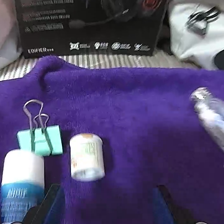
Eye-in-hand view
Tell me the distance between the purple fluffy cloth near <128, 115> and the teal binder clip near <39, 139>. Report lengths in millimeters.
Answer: 100
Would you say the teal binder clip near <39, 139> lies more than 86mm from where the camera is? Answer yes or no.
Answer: Yes
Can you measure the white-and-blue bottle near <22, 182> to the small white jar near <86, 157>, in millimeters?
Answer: 55
